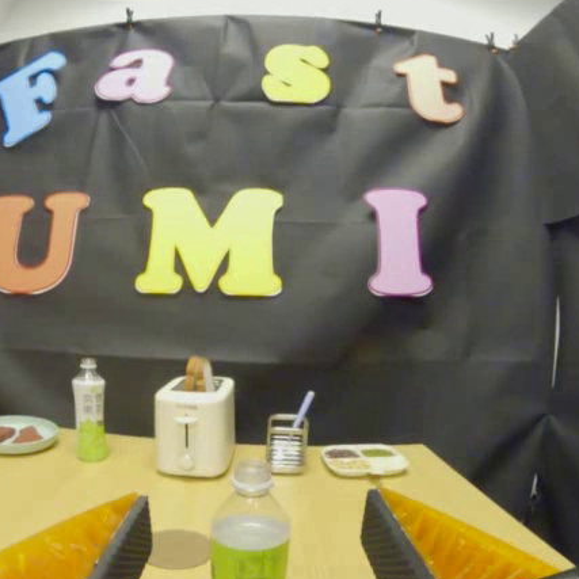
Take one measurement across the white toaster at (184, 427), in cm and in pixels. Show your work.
True size ≈ 13.1 cm
Edge pixels: (155, 427), (233, 427)
Size in pixels = 233 − 155 = 78 px
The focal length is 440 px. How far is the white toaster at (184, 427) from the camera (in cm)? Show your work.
Distance from the camera = focal length × true size ÷ size in pixels = 440 × 13.1 ÷ 78 = 73.9 cm
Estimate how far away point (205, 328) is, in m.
0.996
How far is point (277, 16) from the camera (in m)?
1.045
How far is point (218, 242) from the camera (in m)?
1.013
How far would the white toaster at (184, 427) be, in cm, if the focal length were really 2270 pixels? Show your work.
Distance from the camera = focal length × true size ÷ size in pixels = 2270 × 13.1 ÷ 78 = 381.2 cm
